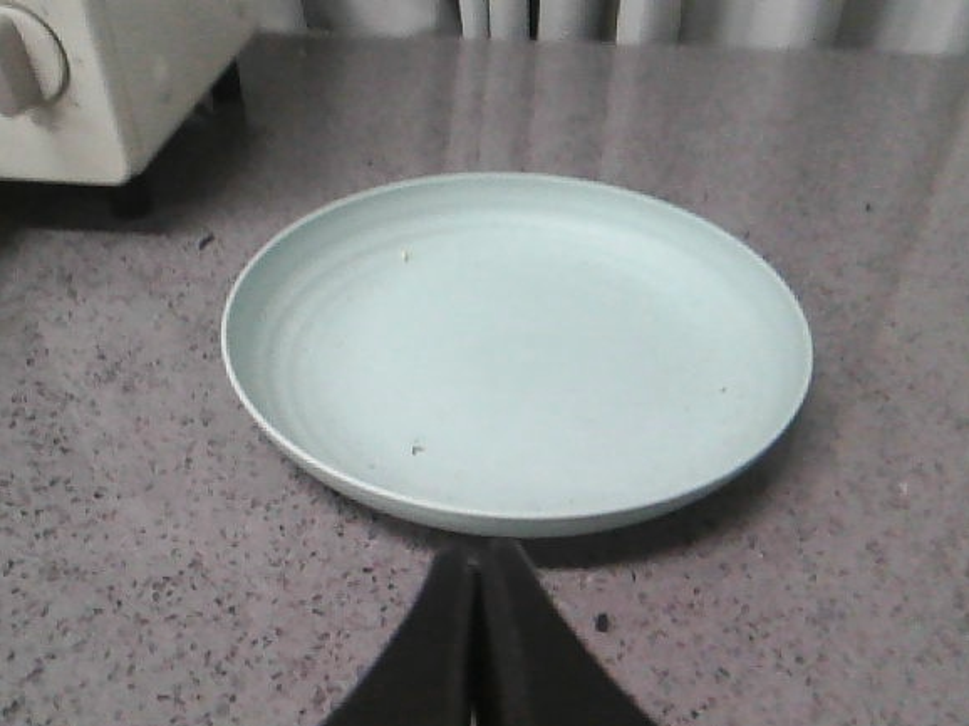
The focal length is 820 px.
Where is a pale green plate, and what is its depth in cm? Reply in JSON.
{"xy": [490, 352], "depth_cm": 30.5}
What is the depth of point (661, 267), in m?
0.342
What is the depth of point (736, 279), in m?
0.319
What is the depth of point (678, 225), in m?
0.342
